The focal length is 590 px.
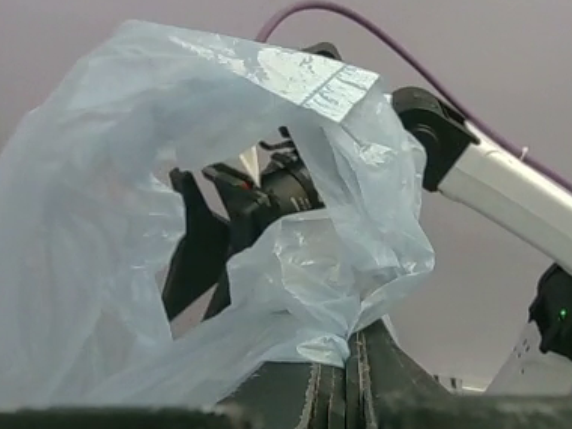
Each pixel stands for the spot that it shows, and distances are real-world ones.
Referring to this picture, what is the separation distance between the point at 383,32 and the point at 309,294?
0.658 metres

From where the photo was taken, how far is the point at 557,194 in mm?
463

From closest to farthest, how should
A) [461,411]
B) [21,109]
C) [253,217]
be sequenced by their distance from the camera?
[461,411] → [253,217] → [21,109]

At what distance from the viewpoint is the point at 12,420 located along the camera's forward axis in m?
0.035

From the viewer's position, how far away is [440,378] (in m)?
0.979

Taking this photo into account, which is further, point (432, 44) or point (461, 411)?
point (432, 44)

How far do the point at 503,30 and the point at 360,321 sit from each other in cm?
70.3

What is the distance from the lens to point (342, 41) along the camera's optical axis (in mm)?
760

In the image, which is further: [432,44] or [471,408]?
[432,44]

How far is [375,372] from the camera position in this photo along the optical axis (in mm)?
90

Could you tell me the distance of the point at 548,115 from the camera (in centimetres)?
75.2

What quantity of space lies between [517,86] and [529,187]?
33.8 cm

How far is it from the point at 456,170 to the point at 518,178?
2.03 inches

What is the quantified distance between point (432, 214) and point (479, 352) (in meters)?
0.278

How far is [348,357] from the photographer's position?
0.098 metres

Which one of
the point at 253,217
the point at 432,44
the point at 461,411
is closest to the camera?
the point at 461,411

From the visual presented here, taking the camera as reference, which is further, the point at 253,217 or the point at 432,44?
the point at 432,44

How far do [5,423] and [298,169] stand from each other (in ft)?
1.345

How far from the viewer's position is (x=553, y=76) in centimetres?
73.0

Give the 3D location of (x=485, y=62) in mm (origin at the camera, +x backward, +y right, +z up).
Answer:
(-738, 256, 195)

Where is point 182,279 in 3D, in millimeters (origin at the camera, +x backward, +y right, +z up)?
(-485, -81, -52)

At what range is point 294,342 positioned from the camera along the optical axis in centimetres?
10.5

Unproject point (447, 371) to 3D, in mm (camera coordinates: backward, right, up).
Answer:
(-980, 277, -268)
